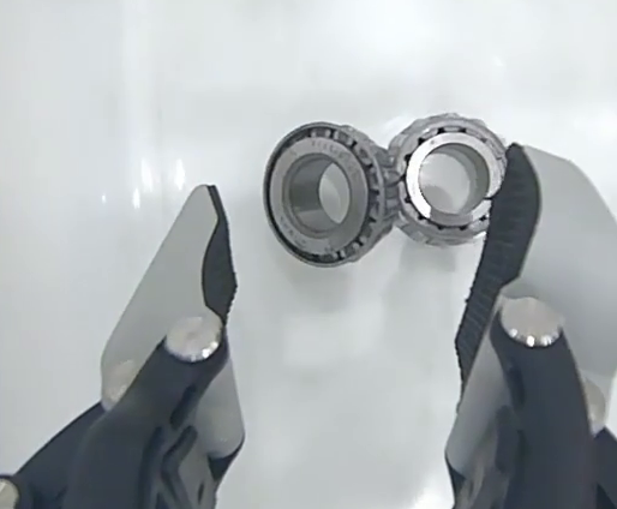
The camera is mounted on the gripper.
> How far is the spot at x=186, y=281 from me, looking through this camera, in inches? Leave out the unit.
4.0
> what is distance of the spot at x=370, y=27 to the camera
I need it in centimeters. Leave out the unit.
16.5
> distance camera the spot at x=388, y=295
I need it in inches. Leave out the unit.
6.8
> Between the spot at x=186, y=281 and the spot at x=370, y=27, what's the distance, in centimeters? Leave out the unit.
10.4
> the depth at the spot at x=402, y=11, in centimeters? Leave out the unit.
16.4
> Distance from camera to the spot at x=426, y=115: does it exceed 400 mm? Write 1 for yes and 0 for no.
0
